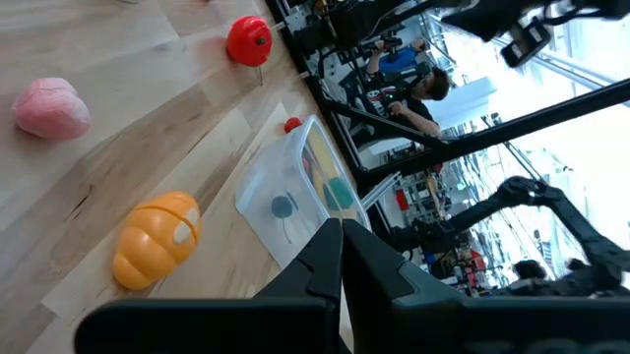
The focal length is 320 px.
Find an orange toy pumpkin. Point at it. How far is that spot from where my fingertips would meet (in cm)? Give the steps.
Where the fingertips would meet: pixel (346, 235), depth ≈ 11.0 cm
Orange toy pumpkin: pixel (160, 232), depth ≈ 18.7 cm
Forward = object depth − fingertip depth = 18.7 − 11.0 = 7.7 cm
Right of the fingertips ≈ -10.2 cm
Down from the fingertips ≈ 1.2 cm
Distance = √(forward² + right² + down²) = √(7.7² + (-10.2)² + 1.2²) = 12.8 cm
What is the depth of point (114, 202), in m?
0.196
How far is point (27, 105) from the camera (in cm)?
15.3
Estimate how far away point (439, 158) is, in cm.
74.0
